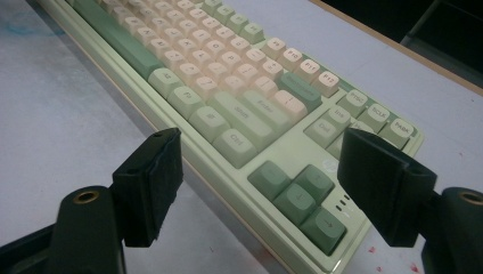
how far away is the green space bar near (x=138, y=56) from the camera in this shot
about 0.180 m

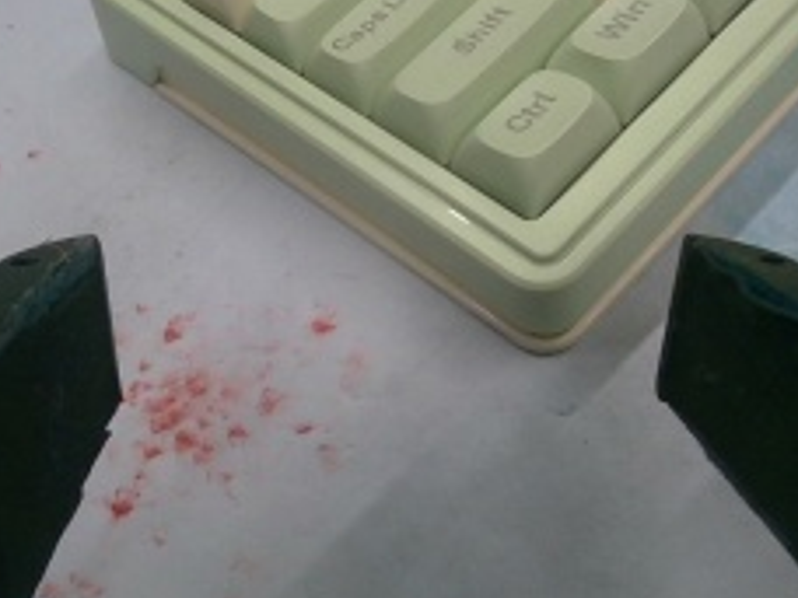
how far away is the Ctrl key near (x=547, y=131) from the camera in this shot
about 0.117 m

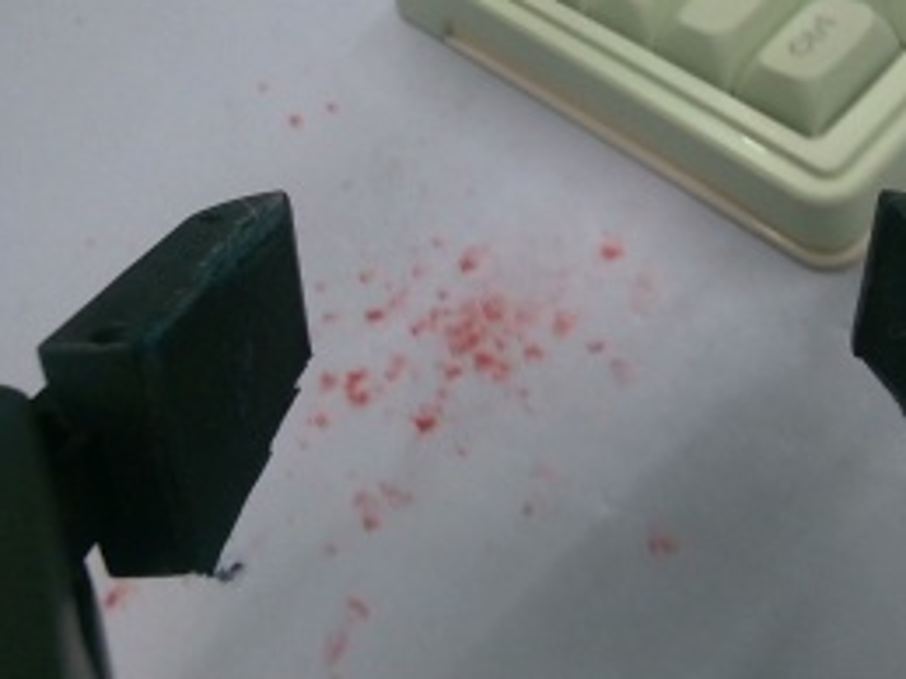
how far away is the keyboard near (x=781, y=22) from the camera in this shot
about 0.133 m

